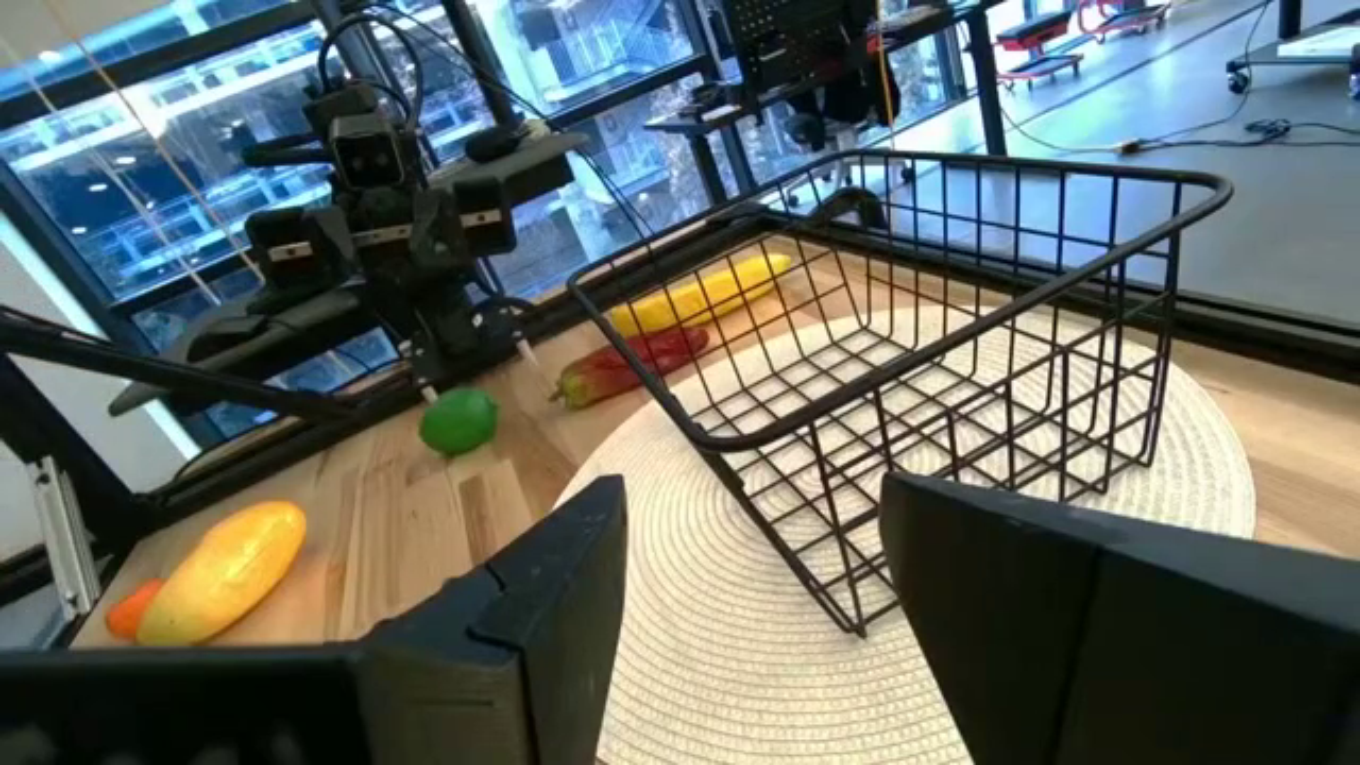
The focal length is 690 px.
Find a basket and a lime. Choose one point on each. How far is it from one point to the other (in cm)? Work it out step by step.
Basket: pixel (810, 415), depth ≈ 21.4 cm
Lime: pixel (460, 415), depth ≈ 56.5 cm
Offset in the image plane ≈ 22.8 cm
Depth offset = 56.5 - 21.4 = 35.1 cm
Total distance = √(offset in the image plane² + depth offset²) = √(22.8² + 35.1²) = 41.9 cm
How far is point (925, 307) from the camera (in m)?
0.52
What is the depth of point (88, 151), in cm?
243.5
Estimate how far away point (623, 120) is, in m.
3.60
